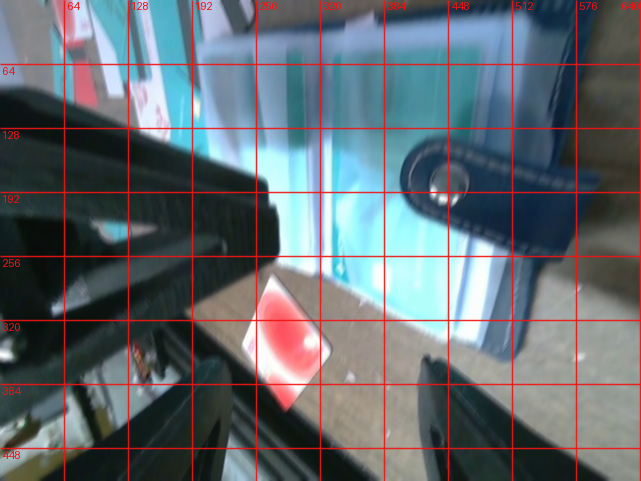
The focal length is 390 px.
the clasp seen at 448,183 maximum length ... 0.043 m
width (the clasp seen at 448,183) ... 0.020 m
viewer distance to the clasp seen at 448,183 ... 0.096 m
